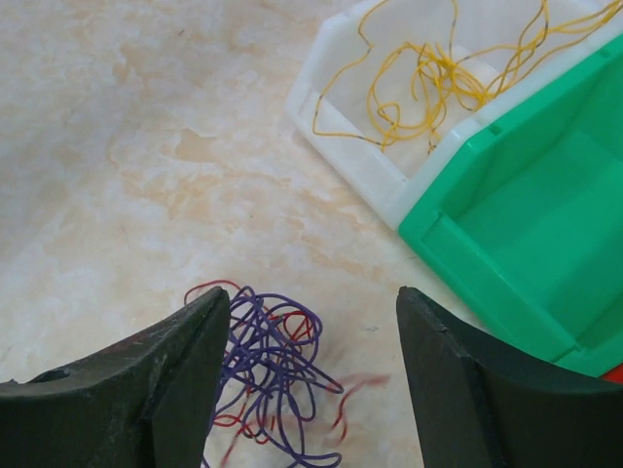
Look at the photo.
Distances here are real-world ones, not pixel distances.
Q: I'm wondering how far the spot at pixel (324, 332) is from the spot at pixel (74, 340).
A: 155 mm.
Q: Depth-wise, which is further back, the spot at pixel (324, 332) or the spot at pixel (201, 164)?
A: The spot at pixel (201, 164).
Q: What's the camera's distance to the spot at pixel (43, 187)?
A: 319 mm.
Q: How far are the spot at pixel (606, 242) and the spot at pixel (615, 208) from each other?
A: 28 mm.
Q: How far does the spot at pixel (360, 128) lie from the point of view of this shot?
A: 308 mm.
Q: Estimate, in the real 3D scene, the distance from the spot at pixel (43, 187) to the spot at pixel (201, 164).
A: 119 mm.
